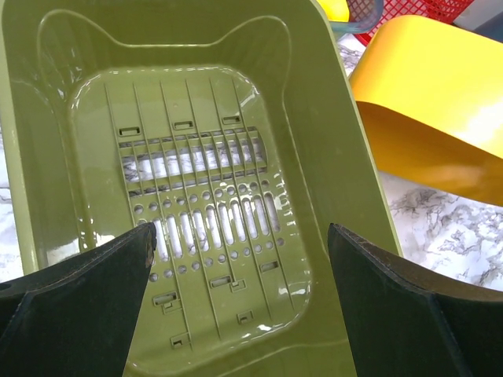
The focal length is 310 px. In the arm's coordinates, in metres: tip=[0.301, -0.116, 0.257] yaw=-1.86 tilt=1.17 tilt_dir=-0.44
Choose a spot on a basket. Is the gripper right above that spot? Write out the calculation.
Basket: pixel (198, 118)
Going straight down, the gripper lands at: (181, 257)
Offset right in the picture ≈ 0.010 m
Offset up in the picture ≈ 0.172 m
Picture right, in the arm's axes = (cos(yaw), sin(yaw)) = (cos(-1.86), sin(-1.86)) = (-0.285, -0.958)
Picture up, in the arm's axes = (-sin(yaw), cos(yaw)) = (0.958, -0.285)
Move = offset right × picture right + offset up × picture up = 0.010 × (-0.285, -0.958) + 0.172 × (0.958, -0.285) = (0.162, -0.059) m
Target = tip + move = (0.301, -0.116) + (0.162, -0.059) = (0.463, -0.175) m
Length of the move = √(0.162² + (-0.059)²) = 0.172 m
Lined up (within 0.02 m)? 0.172 ≥ 0.02, so no
